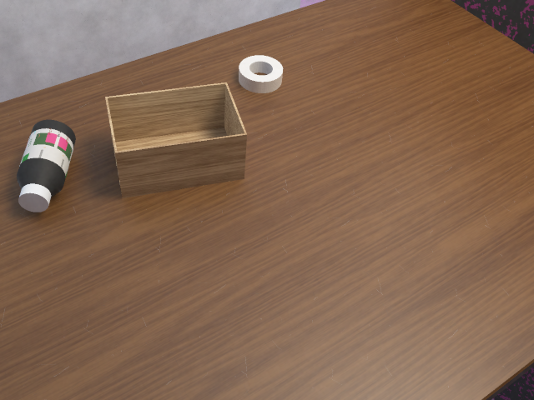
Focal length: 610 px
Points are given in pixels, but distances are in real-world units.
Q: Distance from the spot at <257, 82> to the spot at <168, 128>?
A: 0.14 m.
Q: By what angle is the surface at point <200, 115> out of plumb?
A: 0 degrees.
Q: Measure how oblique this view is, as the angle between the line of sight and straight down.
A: 42 degrees.
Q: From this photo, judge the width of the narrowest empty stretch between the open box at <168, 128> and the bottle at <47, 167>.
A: 0.04 m.
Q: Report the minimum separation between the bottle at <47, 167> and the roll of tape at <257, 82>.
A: 0.24 m.
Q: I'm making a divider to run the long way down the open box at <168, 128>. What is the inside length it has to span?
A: 0.14 m.
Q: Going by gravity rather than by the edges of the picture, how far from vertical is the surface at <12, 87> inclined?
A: 0 degrees.
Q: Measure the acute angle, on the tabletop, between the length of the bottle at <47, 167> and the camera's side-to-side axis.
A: 89 degrees.
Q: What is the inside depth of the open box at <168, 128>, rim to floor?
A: 0.07 m.
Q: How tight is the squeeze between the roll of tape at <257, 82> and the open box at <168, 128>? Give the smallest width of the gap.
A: 0.08 m.
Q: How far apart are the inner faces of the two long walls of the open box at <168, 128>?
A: 0.09 m.
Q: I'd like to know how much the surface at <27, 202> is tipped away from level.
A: 90 degrees.
